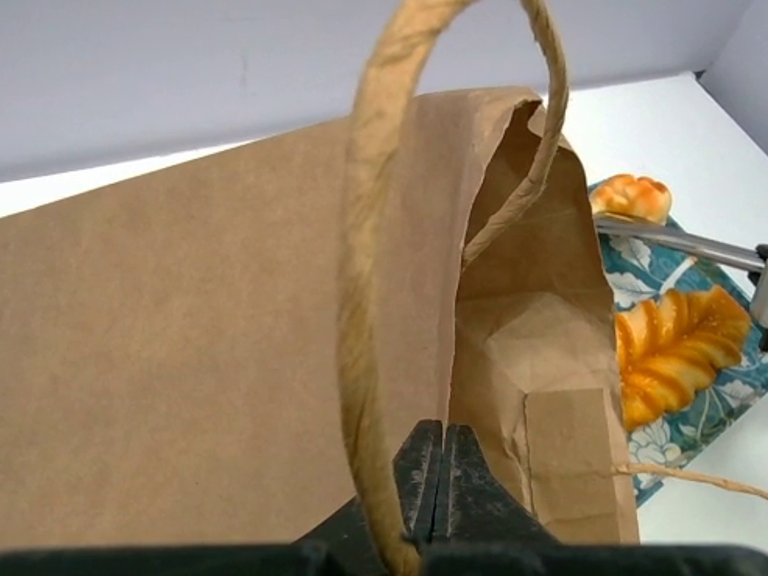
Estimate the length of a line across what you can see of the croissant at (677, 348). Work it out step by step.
Real size ≈ 8.6 cm
Endpoints: (657, 302), (696, 392)
Apparent size = √((696 − 657)² + (392 − 302)²) = 98 px
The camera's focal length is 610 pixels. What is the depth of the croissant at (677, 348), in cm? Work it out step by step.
Depth = focal length × real size / apparent size = 610 × 8.6 / 98 = 53.5 cm
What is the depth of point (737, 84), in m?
0.844
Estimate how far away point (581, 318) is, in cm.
28.8
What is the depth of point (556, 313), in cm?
28.8
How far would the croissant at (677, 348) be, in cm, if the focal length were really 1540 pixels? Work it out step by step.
Depth = focal length × real size / apparent size = 1540 × 8.6 / 98 = 135.1 cm
